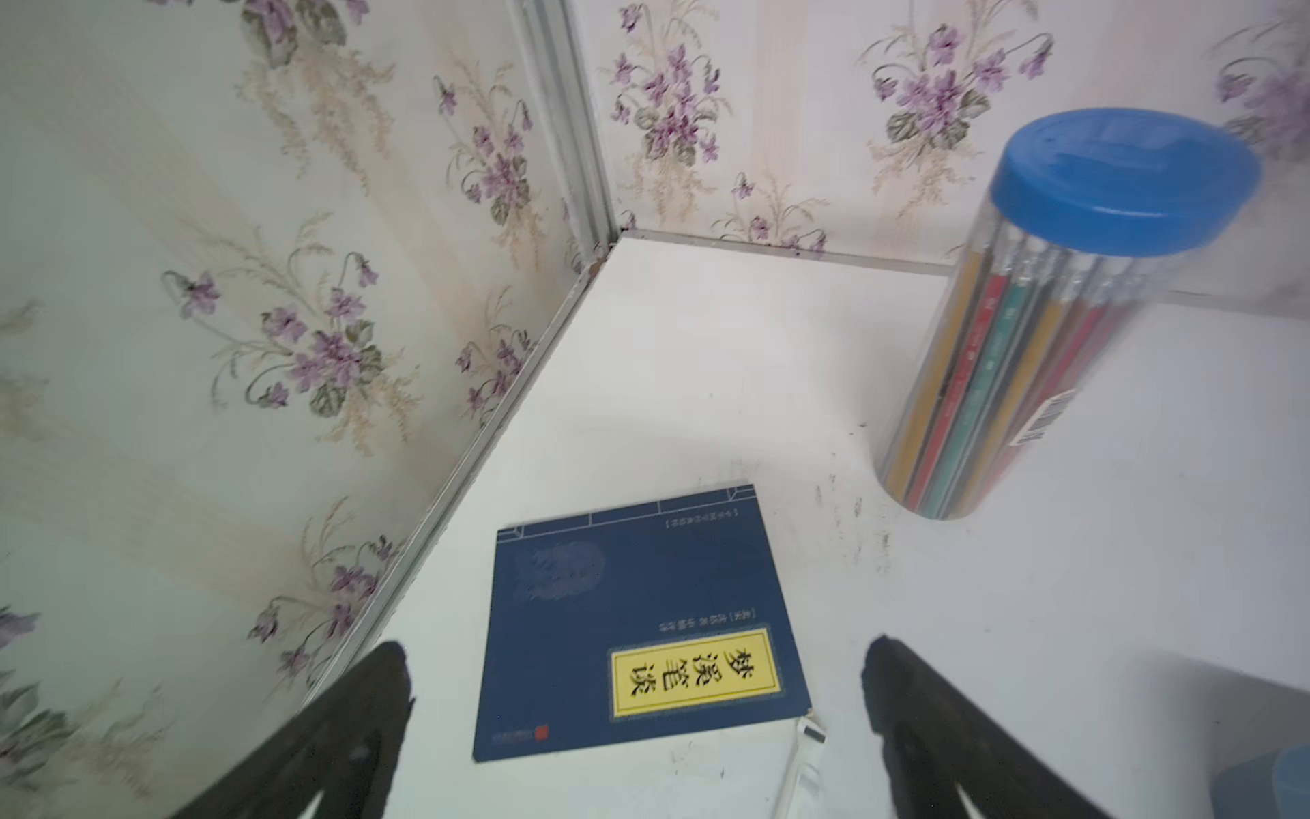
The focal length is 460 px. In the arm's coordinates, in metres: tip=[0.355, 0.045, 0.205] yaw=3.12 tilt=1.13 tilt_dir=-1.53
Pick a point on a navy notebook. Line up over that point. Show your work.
Navy notebook: pixel (632, 615)
Spot straight below the gripper: (692, 736)
Offset right in the image ~ -0.032 m
Offset up in the image ~ 0.057 m
Image right, in the arm's axes = (cos(yaw), sin(yaw)) = (cos(3.12), sin(3.12)) = (-1.000, 0.022)
Image up, in the arm's axes = (-sin(yaw), cos(yaw)) = (-0.022, -1.000)
Move = offset right * image right + offset up * image up = -0.032 * (-1.000, 0.022) + 0.057 * (-0.022, -1.000) = (0.031, -0.058) m
Target = tip + move = (0.355, 0.045) + (0.031, -0.058) = (0.386, -0.013) m
Distance to move = sqrt(0.031**2 + (-0.058)**2) = 0.066 m
Lined up before moving (within 0.02 m)? 0.066 >= 0.02, so no
